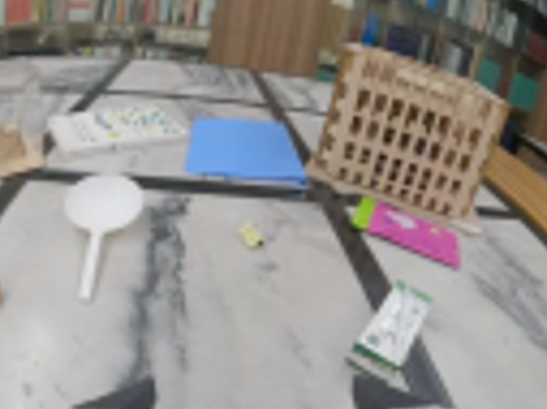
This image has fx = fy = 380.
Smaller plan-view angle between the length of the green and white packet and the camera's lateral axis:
55°
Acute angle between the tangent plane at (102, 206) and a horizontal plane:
15°
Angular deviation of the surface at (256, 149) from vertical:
87°
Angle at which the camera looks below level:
30°
